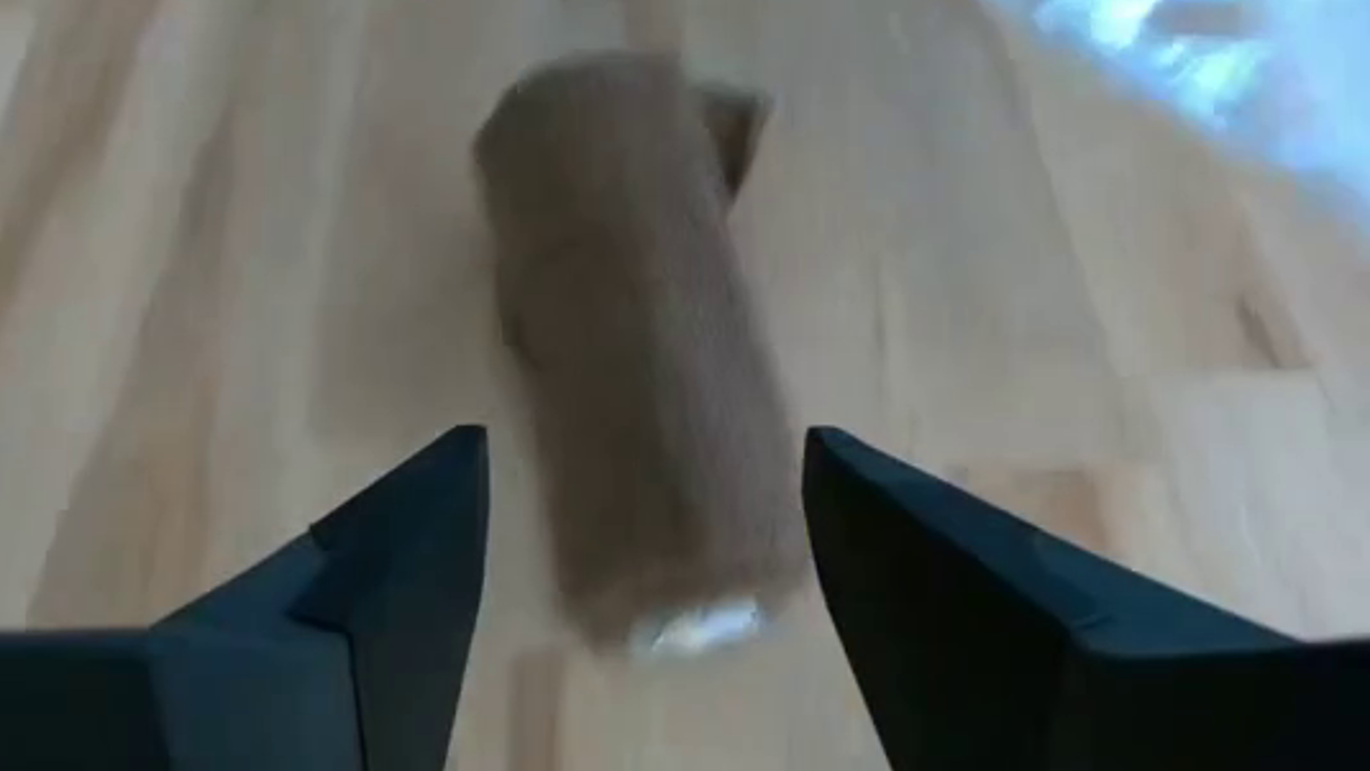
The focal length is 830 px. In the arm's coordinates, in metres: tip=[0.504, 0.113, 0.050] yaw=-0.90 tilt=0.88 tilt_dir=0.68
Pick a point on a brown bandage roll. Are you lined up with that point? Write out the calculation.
Brown bandage roll: pixel (633, 441)
Going straight down, the gripper lands at: (648, 491)
Gap right in the picture ≈ -0.002 m
Gap up in the picture ≈ 0.009 m
Picture right, in the arm's axes = (cos(yaw), sin(yaw)) = (cos(-0.90), sin(-0.90)) = (0.622, -0.783)
Picture up, in the arm's axes = (-sin(yaw), cos(yaw)) = (0.783, 0.622)
Move = gap right × picture right + gap up × picture up = -0.002 × (0.622, -0.783) + 0.009 × (0.783, 0.622) = (0.006, 0.007) m
Goal = tip + move = (0.504, 0.113) + (0.006, 0.007) = (0.510, 0.120) m
Distance to move = √(0.006² + 0.007²) = 0.009 m
Lined up (within 0.02 m)? 0.009 < 0.02, so yes
